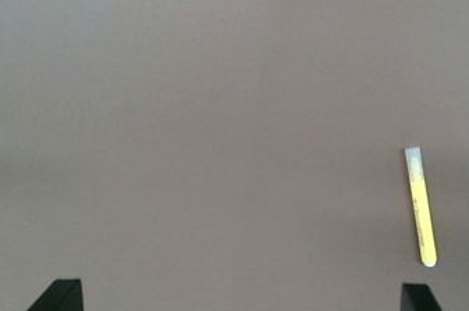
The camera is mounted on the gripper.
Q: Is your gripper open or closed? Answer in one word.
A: Open
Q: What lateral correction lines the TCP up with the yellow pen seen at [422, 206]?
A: right 16.4 cm
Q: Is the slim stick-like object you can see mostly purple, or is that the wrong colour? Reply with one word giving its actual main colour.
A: Yellow
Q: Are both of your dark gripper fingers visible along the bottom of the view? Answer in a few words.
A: Yes, both are visible.
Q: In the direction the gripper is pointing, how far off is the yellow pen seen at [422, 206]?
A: about 40.4 cm
